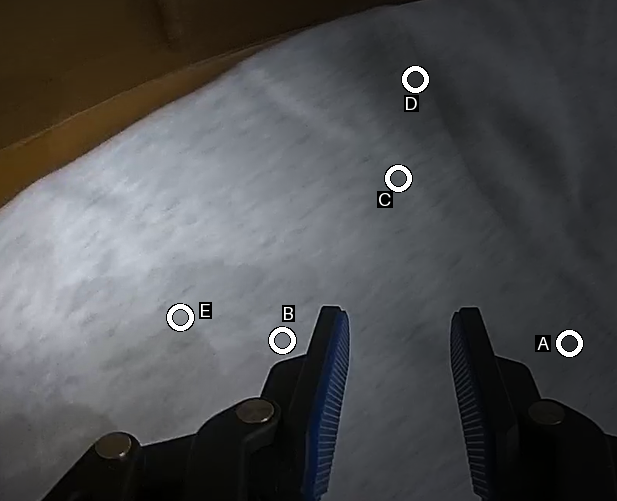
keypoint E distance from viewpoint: 17.3 centimetres
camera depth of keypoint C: 18.2 centimetres
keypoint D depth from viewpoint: 17.4 centimetres
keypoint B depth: 17.8 centimetres
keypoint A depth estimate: 18.5 centimetres
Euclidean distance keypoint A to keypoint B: 12.4 centimetres
